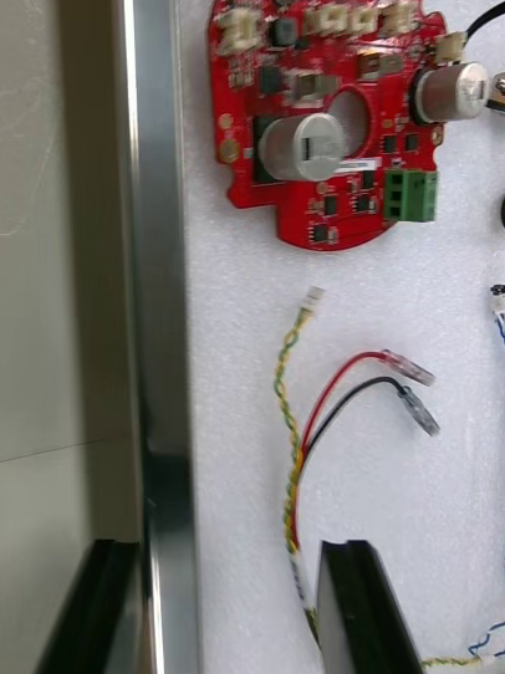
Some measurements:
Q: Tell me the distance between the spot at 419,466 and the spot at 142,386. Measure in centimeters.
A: Best guess: 14.1 cm.
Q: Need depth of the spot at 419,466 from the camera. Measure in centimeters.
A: About 21.1 cm.
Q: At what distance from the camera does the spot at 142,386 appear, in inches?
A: It's roughly 4.6 in from the lens.
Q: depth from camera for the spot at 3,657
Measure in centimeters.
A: About 12.7 cm from the camera.
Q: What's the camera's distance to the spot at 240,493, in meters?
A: I'd estimate 0.161 m.
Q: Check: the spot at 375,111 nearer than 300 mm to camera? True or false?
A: true
